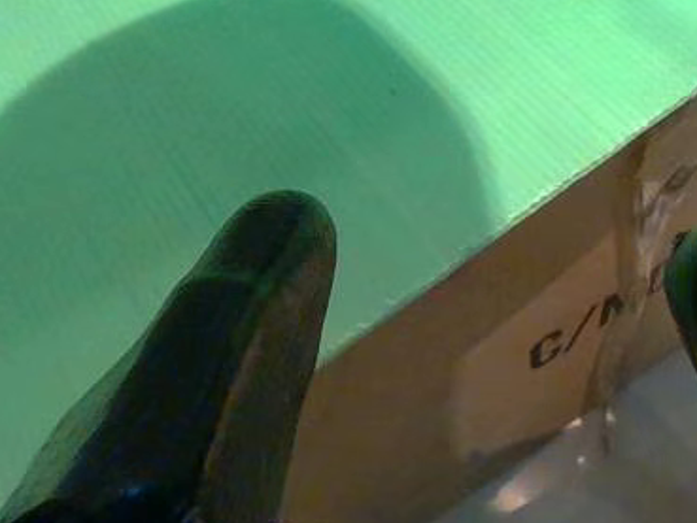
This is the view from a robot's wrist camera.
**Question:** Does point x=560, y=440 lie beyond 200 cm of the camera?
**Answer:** no

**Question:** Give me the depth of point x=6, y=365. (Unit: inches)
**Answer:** About 8.1 in from the camera.

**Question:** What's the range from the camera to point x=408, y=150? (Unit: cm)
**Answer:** It's 21.2 cm away.

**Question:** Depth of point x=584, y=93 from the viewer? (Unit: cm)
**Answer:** It's about 21.1 cm away.

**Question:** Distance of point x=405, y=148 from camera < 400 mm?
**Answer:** yes

